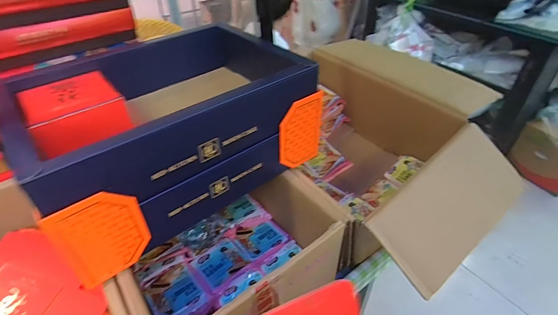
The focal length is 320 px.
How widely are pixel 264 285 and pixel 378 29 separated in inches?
70.93

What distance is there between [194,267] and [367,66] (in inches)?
25.07

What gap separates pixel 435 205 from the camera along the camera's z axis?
483 mm

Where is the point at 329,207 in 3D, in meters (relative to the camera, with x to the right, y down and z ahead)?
(0.072, 0.071, 0.463)

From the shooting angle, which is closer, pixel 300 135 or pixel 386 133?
pixel 300 135

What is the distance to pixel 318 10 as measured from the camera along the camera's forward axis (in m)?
1.795

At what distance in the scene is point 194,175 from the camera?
397 mm

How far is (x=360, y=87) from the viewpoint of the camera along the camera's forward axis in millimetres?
685

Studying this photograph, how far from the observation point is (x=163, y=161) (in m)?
0.362

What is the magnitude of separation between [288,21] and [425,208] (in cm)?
167.8

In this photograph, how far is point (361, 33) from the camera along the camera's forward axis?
201.1 cm

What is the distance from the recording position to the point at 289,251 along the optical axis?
0.573 metres

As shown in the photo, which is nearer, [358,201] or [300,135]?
[300,135]

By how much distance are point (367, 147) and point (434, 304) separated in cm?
81.6

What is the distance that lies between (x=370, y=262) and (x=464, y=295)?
0.888 meters

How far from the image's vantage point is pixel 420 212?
480mm

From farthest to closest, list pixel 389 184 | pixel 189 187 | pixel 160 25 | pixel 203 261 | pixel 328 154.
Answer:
pixel 160 25 > pixel 328 154 > pixel 389 184 > pixel 203 261 > pixel 189 187

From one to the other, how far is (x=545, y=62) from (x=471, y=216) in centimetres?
126.9

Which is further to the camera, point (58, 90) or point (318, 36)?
point (318, 36)

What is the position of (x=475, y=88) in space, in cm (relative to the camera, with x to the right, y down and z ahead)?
(39.6, -13.8, 65.5)

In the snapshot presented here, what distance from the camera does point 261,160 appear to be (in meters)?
0.472

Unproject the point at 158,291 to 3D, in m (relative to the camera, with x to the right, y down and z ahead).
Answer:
(-0.197, 0.218, 0.531)

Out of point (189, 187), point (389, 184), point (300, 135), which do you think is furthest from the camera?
point (389, 184)
